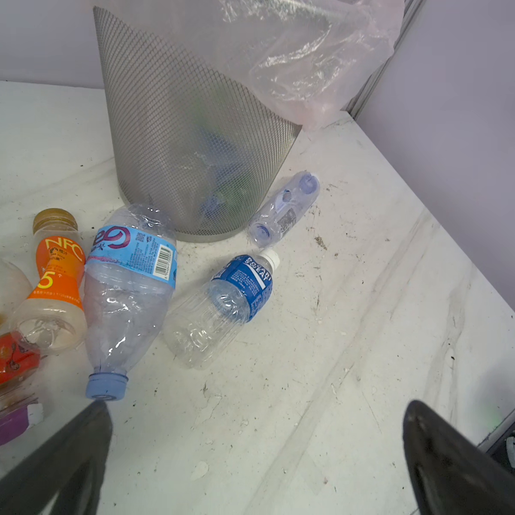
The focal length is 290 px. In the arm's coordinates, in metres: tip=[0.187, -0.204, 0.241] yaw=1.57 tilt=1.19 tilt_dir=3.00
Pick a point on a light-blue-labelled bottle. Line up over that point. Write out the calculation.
Light-blue-labelled bottle: pixel (283, 210)
Spot straight below the gripper: (174, 480)
Offset right in the picture ~ 0.097 m
Offset up in the picture ~ 0.297 m
Picture right, in the arm's axes = (cos(yaw), sin(yaw)) = (cos(1.57), sin(1.57)) = (0.001, 1.000)
Picture up, in the arm's axes = (-sin(yaw), cos(yaw)) = (-1.000, 0.001)
Move = offset right * picture right + offset up * picture up = 0.097 * (0.001, 1.000) + 0.297 * (-1.000, 0.001) = (-0.297, 0.097) m
Target = tip + move = (0.187, -0.204) + (-0.297, 0.097) = (-0.110, -0.107) m
Length of the move = sqrt((-0.297)**2 + 0.097**2) = 0.312 m
Lined up before moving (within 0.02 m)? 0.312 >= 0.02, so no
